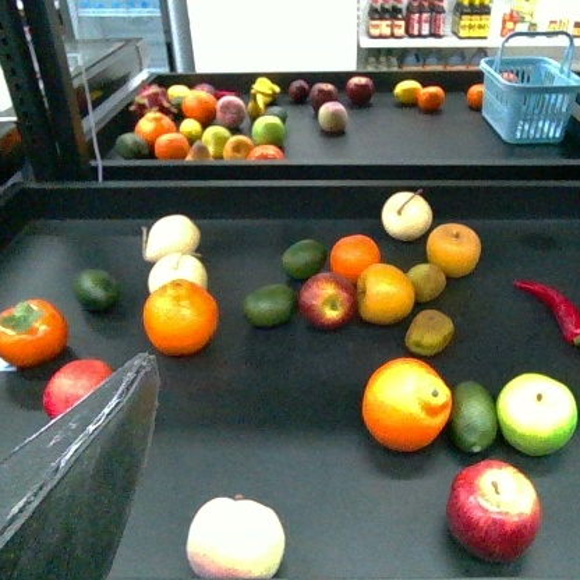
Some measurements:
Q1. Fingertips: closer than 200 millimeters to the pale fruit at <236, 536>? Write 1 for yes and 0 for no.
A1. 0

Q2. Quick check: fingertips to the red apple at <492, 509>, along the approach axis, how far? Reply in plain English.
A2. That'd be 221 millimeters.

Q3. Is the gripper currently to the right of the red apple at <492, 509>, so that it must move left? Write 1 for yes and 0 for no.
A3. 0

